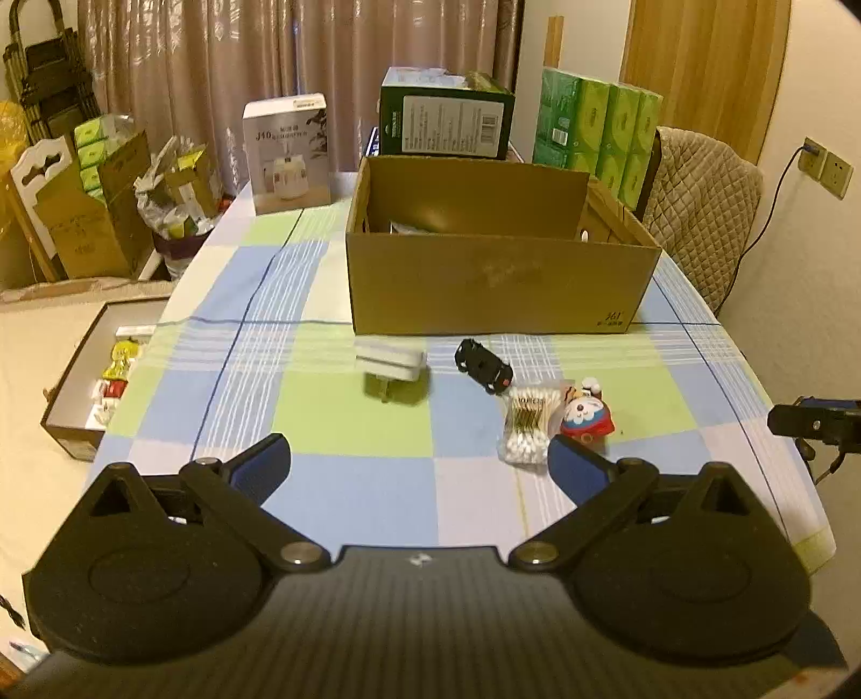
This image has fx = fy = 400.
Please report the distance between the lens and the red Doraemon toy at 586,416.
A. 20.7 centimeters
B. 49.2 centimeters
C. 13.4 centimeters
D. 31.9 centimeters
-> D
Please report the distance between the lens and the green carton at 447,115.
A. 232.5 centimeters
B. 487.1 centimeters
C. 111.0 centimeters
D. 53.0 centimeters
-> D
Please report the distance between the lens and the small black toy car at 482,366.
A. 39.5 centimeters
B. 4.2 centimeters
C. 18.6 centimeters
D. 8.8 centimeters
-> A
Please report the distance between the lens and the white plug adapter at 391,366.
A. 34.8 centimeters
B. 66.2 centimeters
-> A
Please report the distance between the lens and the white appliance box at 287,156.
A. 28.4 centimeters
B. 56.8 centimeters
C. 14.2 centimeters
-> B
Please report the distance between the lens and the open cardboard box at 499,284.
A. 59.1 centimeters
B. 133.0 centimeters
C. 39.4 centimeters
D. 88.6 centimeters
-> C
